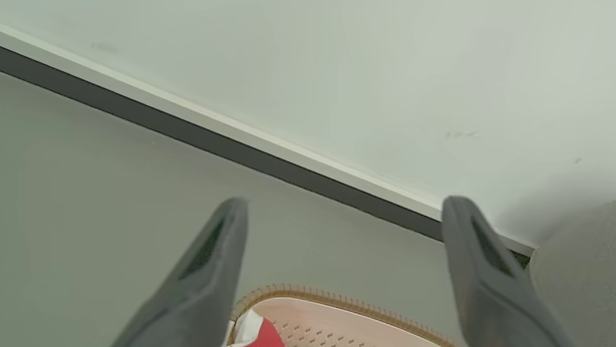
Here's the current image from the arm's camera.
> depth from camera for the point at (37,250)
In cm, please. Roughly is fine. Tell me briefly.
The point at (37,250) lies at roughly 52 centimeters from the camera.
> Answer this for the image: the point at (398,330) closer to the camera than the point at (544,279)?
Yes.
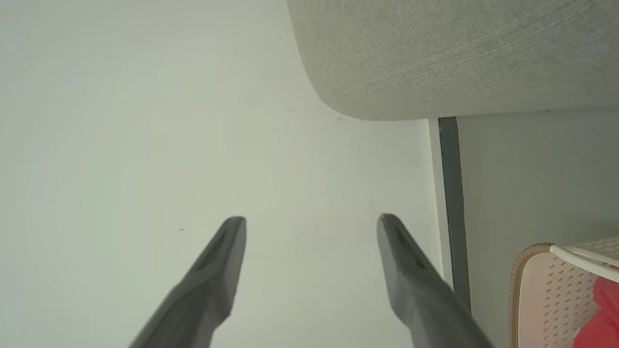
> depth from camera for the point at (474,264)
In cm, please. Roughly is fine. Tell me briefly.
The point at (474,264) lies at roughly 68 centimeters from the camera.
> Answer this for the image: the point at (537,242) closer to the camera than the point at (506,98)?
No.
